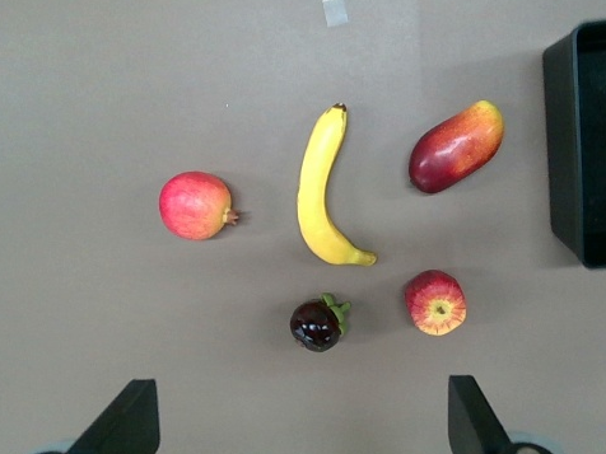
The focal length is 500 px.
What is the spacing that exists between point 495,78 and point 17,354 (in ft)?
2.26

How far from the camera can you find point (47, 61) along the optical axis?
1.908 feet

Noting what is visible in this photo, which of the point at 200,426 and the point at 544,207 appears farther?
the point at 200,426

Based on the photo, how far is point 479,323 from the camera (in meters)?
0.60

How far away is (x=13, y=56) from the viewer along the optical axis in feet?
1.92

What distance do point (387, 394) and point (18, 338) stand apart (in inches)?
18.90

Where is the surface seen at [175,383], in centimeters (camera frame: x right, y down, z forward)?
(-16.4, 20.1, 65.8)

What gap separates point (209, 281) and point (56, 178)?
0.22m

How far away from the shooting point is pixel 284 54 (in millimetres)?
553

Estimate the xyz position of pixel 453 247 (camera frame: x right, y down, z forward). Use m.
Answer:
(0.181, 0.024, 0.582)

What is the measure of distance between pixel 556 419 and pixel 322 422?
0.30 m

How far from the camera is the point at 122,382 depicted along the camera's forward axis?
66.5 centimetres

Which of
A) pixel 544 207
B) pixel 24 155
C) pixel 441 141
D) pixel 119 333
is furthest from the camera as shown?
pixel 119 333

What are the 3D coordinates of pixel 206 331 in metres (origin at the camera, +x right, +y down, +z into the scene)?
(-0.120, 0.131, 0.638)

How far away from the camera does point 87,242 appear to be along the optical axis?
62.7 centimetres

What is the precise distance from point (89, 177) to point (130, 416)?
52.7 centimetres

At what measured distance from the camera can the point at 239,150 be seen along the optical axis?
1.911 ft

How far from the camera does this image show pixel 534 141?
54.6 cm

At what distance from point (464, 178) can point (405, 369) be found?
25.0cm

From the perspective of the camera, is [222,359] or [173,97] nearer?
[173,97]

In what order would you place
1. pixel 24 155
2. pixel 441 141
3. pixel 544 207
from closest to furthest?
pixel 441 141 → pixel 544 207 → pixel 24 155

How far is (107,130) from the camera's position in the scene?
1.944 ft

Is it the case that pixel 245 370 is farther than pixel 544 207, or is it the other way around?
pixel 245 370
